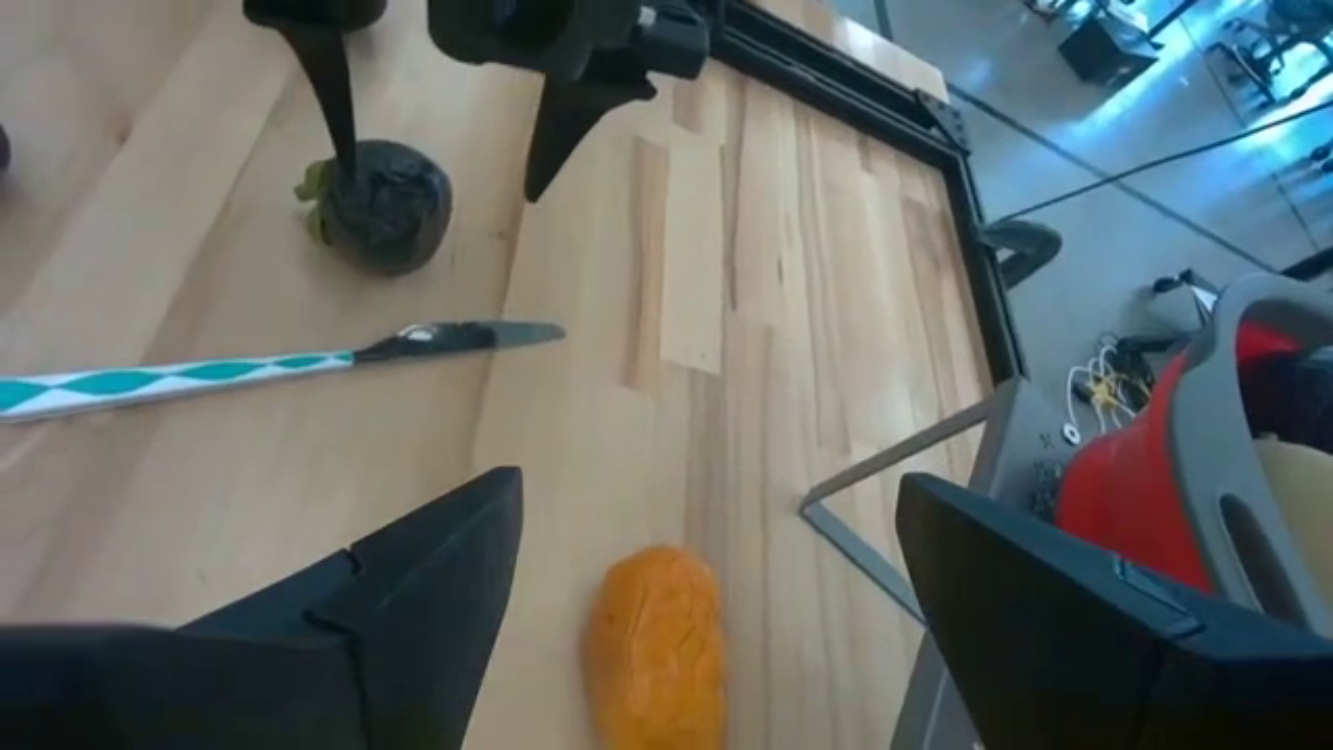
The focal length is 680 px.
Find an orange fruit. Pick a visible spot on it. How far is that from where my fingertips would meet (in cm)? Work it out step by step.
Where the fingertips would meet: at (727, 495), depth ≈ 10.9 cm
Orange fruit: at (657, 623), depth ≈ 27.2 cm
Ahead = object depth - fingertip depth = 27.2 - 10.9 = 16.3 cm
Right of the fingertips ≈ -1.2 cm
Down from the fingertips ≈ 8.0 cm
Distance = √(ahead² + right² + down²) = √(16.3² + (-1.2)² + 8.0²) = 18.2 cm
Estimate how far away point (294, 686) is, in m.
0.051
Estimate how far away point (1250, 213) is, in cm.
388.8
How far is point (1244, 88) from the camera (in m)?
4.411
